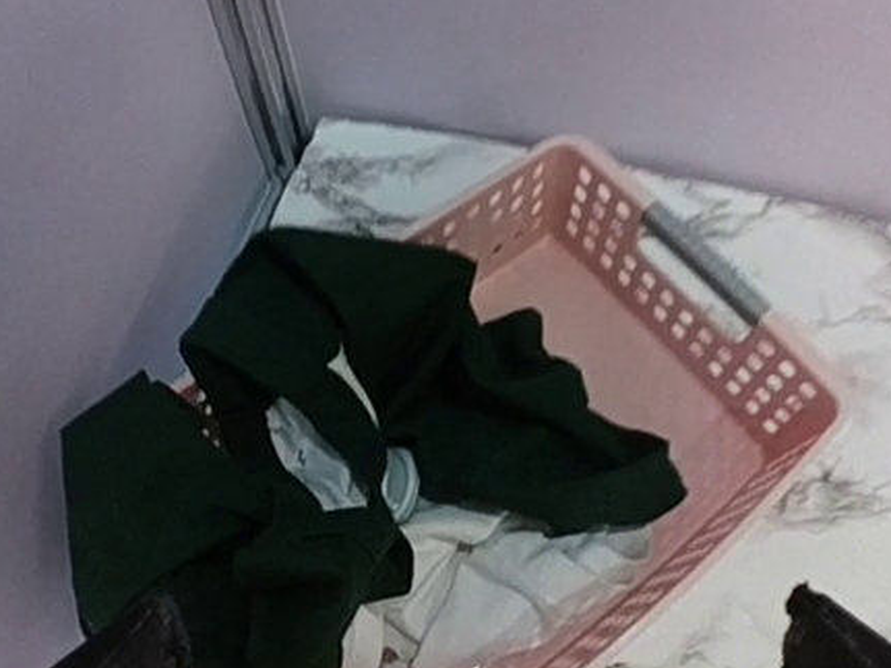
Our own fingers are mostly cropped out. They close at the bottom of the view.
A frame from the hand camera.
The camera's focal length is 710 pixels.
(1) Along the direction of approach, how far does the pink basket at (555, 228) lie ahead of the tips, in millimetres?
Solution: 332 mm.
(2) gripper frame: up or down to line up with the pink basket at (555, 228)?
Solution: Down.
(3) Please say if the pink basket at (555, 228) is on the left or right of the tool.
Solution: Right.
